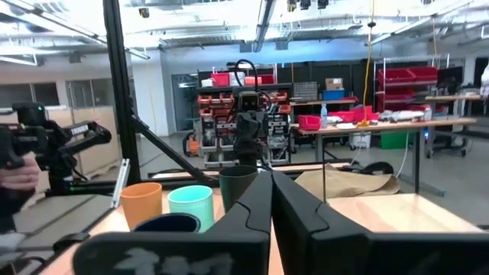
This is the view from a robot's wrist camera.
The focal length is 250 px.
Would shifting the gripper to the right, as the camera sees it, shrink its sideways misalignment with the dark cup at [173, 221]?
no

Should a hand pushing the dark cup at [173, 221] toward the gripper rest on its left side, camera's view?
yes

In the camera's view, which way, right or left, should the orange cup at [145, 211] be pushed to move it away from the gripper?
left

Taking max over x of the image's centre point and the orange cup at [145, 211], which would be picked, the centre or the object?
the centre

